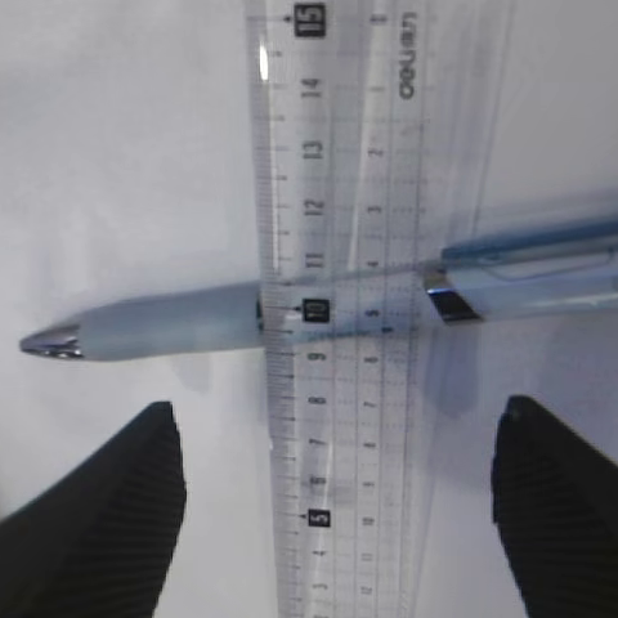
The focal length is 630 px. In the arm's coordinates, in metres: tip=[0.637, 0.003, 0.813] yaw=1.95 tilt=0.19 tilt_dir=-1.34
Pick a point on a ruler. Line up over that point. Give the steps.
Ruler: pixel (339, 256)
Where the gripper would land: (341, 390)
Offset right in the picture ~ -0.001 m
Offset up in the picture ~ 0.028 m
Picture right, in the arm's axes = (cos(yaw), sin(yaw)) = (cos(1.95), sin(1.95)) = (-0.370, 0.929)
Picture up, in the arm's axes = (-sin(yaw), cos(yaw)) = (-0.929, -0.370)
Move = offset right * picture right + offset up * picture up = -0.001 * (-0.370, 0.929) + 0.028 * (-0.929, -0.370) = (-0.026, -0.011) m
Goal = tip + move = (0.637, 0.003) + (-0.026, -0.011) = (0.611, -0.008) m
Length of the move = sqrt((-0.026)**2 + (-0.011)**2) = 0.028 m
Lined up already (within 0.02 m)? 0.028 >= 0.02, so no
